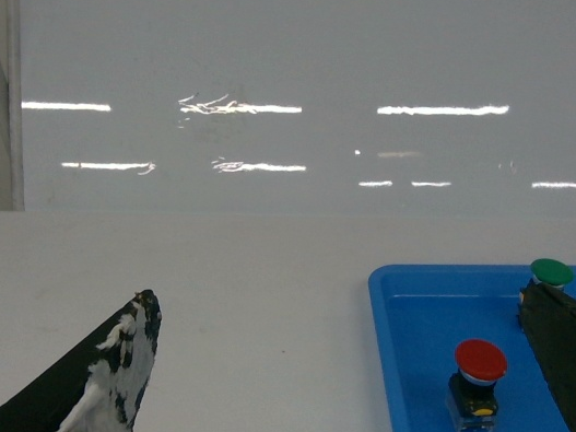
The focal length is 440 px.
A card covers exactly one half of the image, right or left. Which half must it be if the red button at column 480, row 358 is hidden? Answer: right
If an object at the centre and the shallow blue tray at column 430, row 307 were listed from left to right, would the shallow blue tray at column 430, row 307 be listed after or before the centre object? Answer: after
